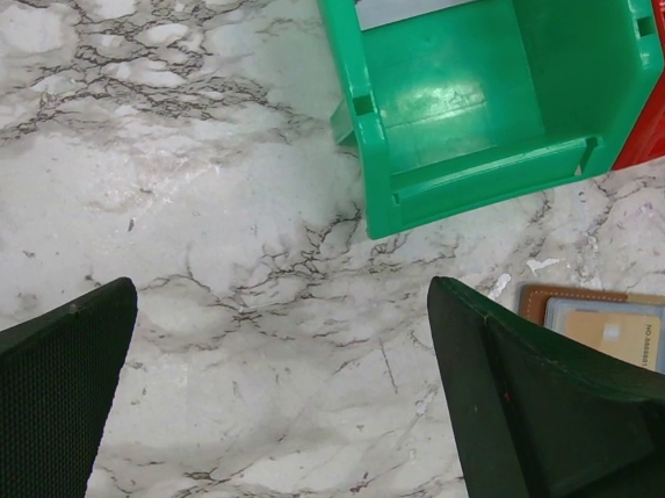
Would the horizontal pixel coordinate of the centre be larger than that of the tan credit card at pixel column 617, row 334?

no

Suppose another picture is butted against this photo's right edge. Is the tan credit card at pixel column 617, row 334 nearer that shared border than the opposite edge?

yes

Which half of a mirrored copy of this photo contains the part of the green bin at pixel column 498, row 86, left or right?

left

